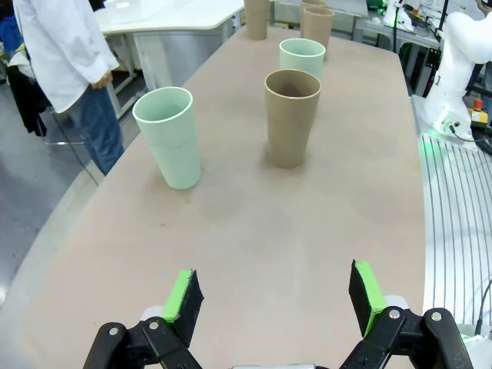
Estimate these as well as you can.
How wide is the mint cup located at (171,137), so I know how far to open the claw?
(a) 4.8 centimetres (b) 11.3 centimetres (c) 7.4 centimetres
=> c
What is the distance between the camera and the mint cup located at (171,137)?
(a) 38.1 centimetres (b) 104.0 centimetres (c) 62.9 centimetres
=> a
